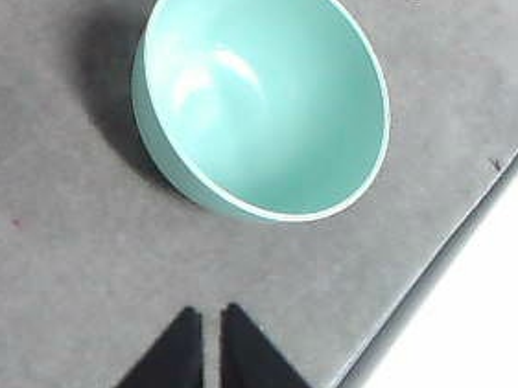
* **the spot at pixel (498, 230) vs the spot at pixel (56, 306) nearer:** spot at pixel (56, 306)
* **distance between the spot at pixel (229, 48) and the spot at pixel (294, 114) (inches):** 2
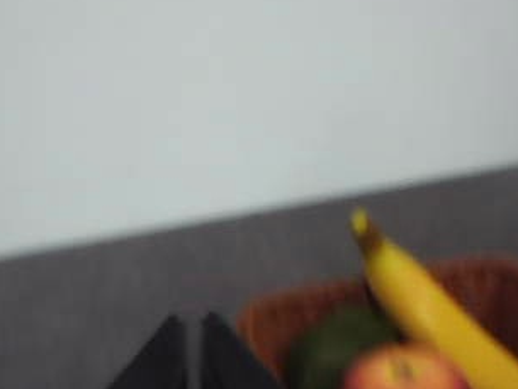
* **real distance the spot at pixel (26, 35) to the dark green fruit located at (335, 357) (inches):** 16
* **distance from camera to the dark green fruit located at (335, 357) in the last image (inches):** 18
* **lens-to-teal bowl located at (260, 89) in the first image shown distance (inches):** 16
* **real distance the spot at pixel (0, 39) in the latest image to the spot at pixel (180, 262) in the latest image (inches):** 10
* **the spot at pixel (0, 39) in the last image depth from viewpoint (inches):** 26
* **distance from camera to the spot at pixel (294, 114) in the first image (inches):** 16
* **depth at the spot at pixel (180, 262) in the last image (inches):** 28
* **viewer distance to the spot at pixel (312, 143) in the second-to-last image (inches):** 16
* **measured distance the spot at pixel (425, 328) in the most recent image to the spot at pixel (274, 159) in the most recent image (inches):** 13
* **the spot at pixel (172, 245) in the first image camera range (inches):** 15
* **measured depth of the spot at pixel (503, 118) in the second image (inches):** 31
